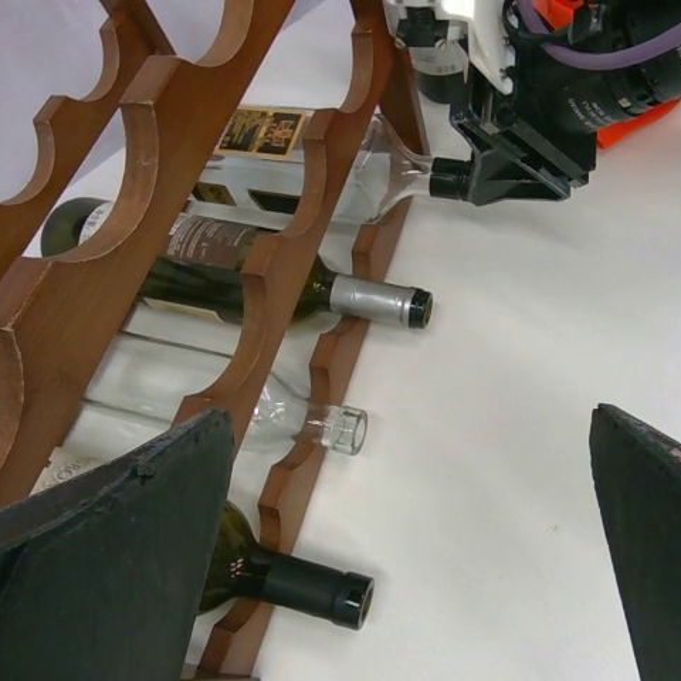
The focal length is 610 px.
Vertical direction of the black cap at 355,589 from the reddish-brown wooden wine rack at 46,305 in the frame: down
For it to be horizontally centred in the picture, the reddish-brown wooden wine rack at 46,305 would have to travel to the right.
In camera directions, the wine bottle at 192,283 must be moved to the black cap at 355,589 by 12.4 centimetres right, 18.1 centimetres down and 8.8 centimetres back.
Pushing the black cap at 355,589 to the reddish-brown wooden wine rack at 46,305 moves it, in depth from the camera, closer
